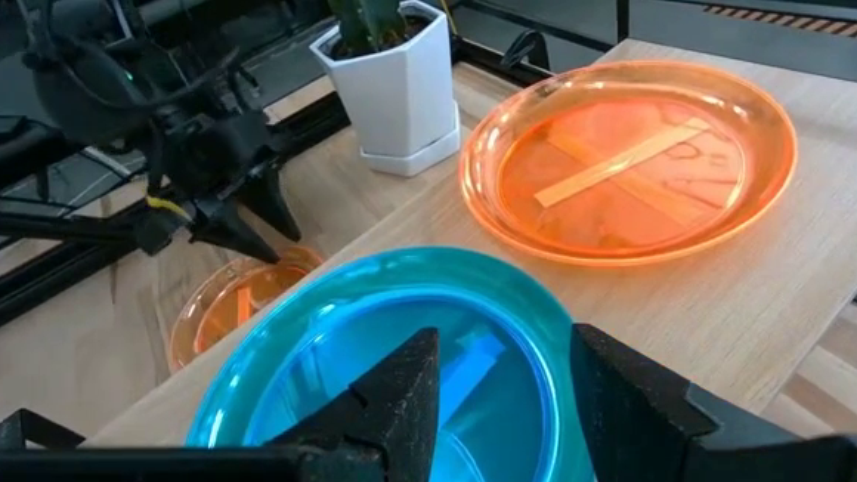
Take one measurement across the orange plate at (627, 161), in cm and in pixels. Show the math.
True size ≈ 15.5 cm
Edge pixels: (461, 182), (795, 144)
Size in pixels = √((795 − 461)² + (182 − 144)²) = 336 px
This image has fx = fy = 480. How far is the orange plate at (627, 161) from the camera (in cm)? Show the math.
Depth = focal length × true size ÷ size in pixels = 480 × 15.5 ÷ 336 = 22.1 cm
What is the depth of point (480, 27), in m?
2.97
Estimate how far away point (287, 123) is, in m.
0.69
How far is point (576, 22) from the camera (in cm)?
266.3
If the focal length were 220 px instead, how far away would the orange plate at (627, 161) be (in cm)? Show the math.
Depth = focal length × true size ÷ size in pixels = 220 × 15.5 ÷ 336 = 10.1 cm
